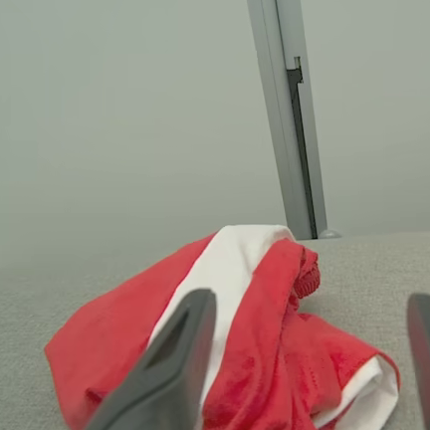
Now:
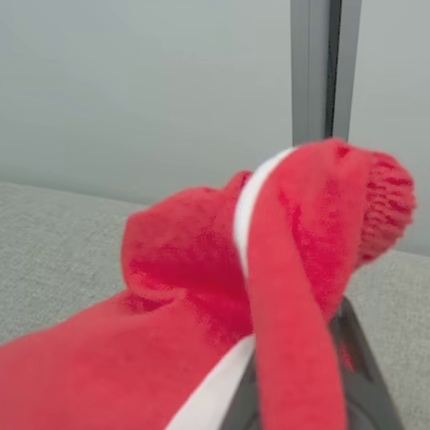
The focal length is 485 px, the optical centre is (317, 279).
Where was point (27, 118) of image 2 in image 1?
[86, 248]
